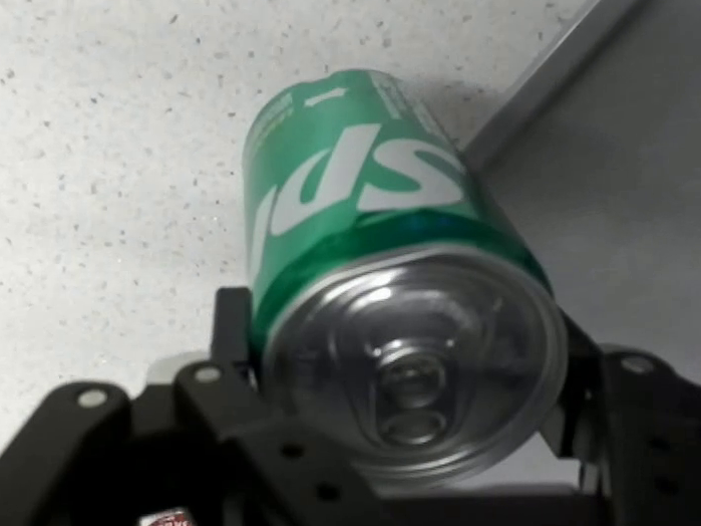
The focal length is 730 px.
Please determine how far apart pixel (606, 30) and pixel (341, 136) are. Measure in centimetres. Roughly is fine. 12 centimetres
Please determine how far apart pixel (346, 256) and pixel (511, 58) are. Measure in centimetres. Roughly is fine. 15 centimetres
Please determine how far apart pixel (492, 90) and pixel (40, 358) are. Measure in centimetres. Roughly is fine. 23 centimetres
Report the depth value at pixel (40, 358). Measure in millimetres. 324 millimetres
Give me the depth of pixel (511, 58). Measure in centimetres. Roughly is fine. 26 centimetres
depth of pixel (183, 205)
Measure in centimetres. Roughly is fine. 28 centimetres
